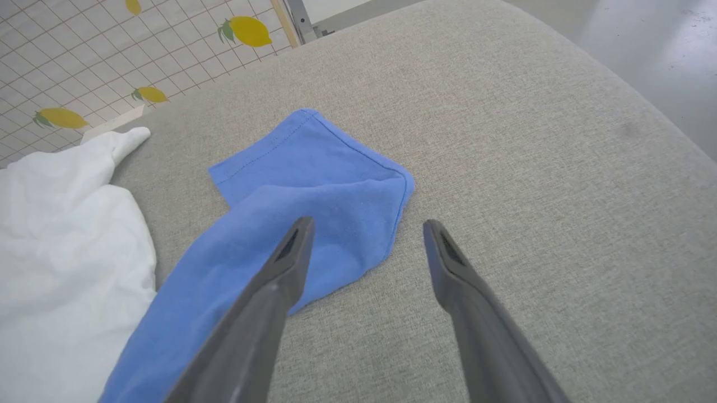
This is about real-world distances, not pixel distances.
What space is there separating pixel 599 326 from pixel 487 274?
0.192 feet

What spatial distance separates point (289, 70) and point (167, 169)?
162 millimetres

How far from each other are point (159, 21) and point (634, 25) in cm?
122.5

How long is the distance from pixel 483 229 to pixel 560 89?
151 mm

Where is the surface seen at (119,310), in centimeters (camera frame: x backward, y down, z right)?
(-17.7, 7.3, -15.8)

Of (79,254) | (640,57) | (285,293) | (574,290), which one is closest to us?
(285,293)

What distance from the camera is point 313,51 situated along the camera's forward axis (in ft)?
1.037

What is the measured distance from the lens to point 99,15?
58.7 centimetres

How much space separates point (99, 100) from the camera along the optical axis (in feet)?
2.421

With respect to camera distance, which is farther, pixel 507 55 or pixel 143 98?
pixel 143 98

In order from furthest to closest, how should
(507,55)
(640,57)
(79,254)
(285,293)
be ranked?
(640,57)
(507,55)
(79,254)
(285,293)

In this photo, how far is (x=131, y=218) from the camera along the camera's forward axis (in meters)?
0.217

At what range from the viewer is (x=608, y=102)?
0.212 m

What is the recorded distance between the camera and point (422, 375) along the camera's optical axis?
13.8 centimetres

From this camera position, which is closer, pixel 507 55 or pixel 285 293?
pixel 285 293

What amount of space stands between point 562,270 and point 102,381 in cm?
27.6

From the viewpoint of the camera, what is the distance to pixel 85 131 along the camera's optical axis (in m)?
0.795

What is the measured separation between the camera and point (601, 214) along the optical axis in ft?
0.547

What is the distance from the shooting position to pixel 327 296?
16.7 centimetres

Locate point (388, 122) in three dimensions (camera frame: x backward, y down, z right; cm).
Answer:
(-22.8, -6.4, 2.5)

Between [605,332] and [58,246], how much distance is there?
1.233 ft

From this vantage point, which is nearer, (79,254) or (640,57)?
(79,254)

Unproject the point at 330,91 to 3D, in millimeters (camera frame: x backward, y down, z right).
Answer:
(-262, -103, -25)
